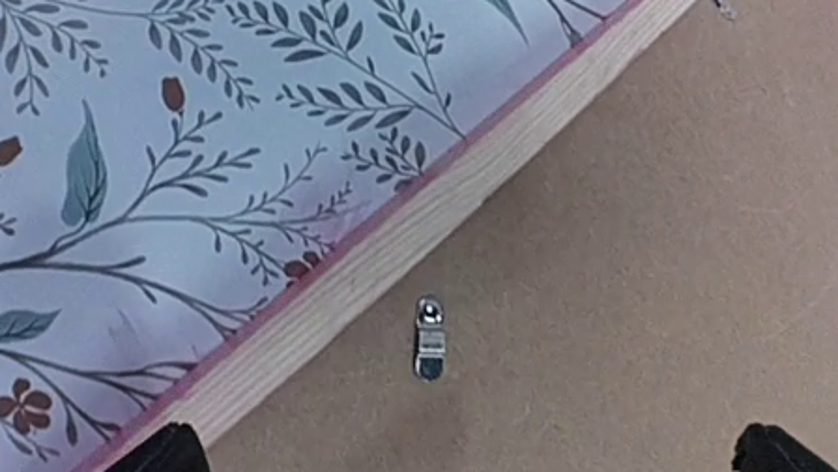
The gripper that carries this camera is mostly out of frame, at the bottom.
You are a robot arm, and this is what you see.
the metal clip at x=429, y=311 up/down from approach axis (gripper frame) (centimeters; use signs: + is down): 2.9
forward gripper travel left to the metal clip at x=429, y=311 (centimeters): 7.5
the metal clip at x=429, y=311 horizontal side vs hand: left
